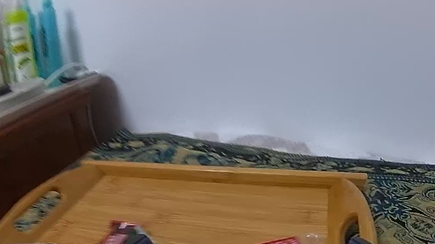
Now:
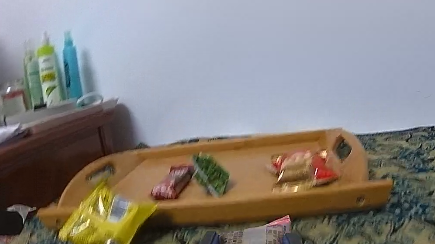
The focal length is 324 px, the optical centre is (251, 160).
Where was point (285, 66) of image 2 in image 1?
[308, 53]
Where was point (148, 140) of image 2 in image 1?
[133, 120]
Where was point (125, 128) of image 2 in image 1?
[109, 102]
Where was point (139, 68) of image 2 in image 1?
[126, 37]
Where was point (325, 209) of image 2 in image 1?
out of view
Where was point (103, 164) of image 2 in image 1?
[46, 189]
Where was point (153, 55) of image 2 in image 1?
[142, 22]
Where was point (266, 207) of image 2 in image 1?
out of view
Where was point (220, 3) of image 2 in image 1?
out of view
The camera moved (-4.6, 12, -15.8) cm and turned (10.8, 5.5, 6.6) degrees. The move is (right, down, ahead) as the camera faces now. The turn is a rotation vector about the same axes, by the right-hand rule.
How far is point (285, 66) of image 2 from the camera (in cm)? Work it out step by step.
Same point in image 1: (308, 53)
Lens distortion: too large to triangulate
Estimated depth ~ 66.0 cm
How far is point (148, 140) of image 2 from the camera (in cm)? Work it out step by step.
Same point in image 1: (133, 120)
Lens distortion: too large to triangulate
Estimated depth ~ 76.9 cm
